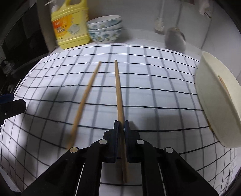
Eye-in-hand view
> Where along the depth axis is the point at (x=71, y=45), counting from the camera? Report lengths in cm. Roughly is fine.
about 27 cm
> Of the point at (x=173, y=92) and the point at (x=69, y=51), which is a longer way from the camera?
the point at (x=69, y=51)
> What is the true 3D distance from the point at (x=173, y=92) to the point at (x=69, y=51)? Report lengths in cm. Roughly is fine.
about 32 cm
